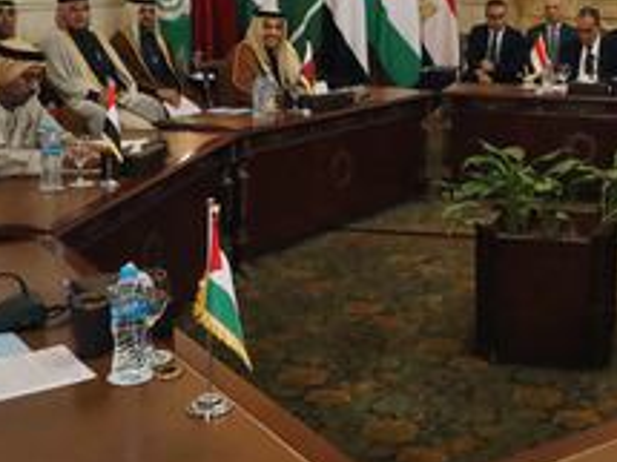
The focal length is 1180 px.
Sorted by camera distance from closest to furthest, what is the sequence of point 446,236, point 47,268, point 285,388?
1. point 47,268
2. point 285,388
3. point 446,236

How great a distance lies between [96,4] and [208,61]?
34.5 inches

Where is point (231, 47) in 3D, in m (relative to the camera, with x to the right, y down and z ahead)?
(-0.57, -1.37, 8.89)

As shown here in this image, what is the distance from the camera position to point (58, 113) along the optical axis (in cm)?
610

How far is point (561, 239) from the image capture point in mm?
4267

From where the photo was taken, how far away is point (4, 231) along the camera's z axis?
348 centimetres

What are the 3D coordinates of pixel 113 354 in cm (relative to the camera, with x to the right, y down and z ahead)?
(-38, 24, 241)

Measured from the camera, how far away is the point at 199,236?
17.4ft

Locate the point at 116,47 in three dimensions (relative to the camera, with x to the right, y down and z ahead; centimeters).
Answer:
(-131, -127, 830)

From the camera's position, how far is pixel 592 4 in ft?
30.9

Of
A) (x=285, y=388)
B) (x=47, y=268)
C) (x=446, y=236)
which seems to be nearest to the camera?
(x=47, y=268)

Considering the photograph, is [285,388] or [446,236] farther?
[446,236]

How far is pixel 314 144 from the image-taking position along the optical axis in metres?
6.30

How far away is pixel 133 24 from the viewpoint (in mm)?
8663

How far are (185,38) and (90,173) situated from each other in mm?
4356

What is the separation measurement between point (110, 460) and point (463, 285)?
148 inches

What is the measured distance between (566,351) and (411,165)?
10.4 ft

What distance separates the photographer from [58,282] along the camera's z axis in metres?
2.94

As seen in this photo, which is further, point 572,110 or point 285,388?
point 572,110

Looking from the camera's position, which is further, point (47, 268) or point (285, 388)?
point (285, 388)

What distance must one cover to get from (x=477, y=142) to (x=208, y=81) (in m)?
1.85

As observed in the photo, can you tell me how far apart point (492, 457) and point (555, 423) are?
1.22 feet

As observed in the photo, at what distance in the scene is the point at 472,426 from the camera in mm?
3867
